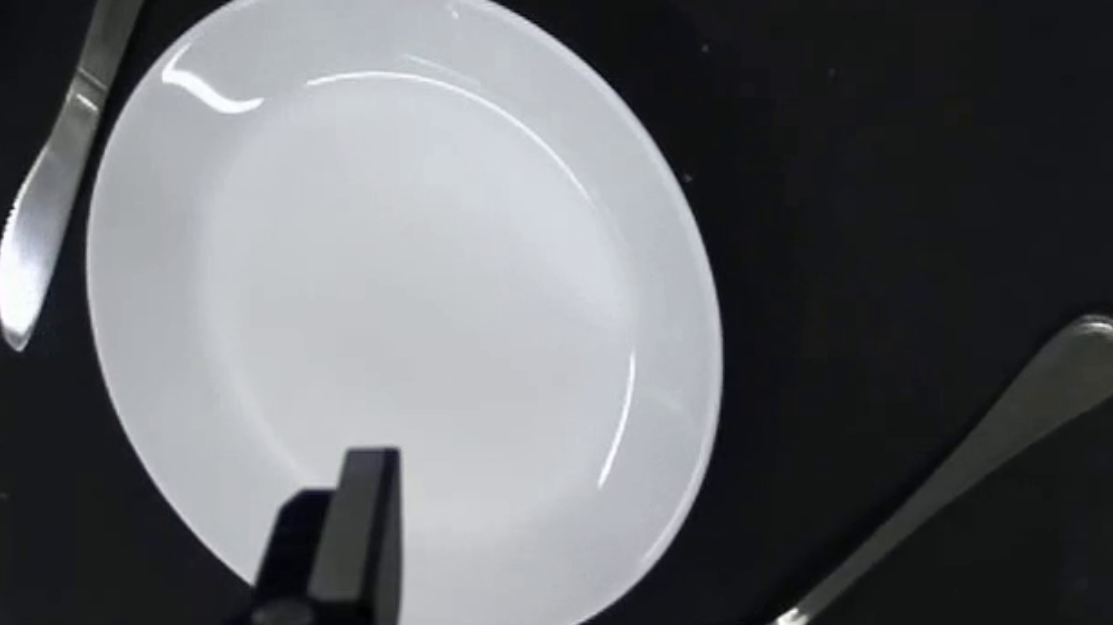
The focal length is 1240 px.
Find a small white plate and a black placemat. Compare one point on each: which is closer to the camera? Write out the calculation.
Small white plate: pixel (402, 268), depth ≈ 33.8 cm
Black placemat: pixel (1019, 29), depth ≈ 26.5 cm
Comparison: 26.5 < 33.8
Closer to the camera: black placemat
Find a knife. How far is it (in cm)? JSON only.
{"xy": [55, 177], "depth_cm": 38.5}
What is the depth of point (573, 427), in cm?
33.0
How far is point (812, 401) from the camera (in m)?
0.31
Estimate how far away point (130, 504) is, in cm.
41.6
